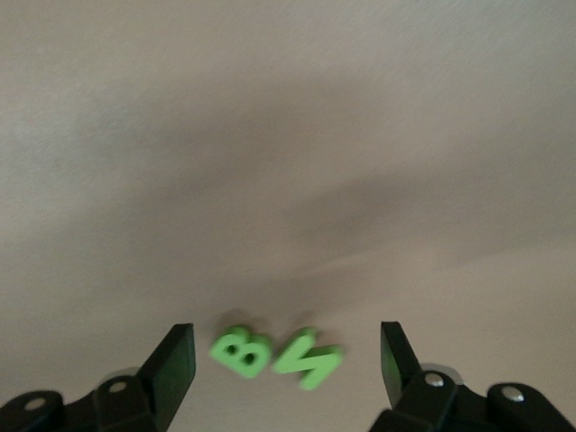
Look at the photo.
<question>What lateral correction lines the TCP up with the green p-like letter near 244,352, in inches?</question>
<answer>1.1 inches to the left</answer>
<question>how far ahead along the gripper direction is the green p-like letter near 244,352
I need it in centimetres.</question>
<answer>Approx. 5.6 centimetres</answer>
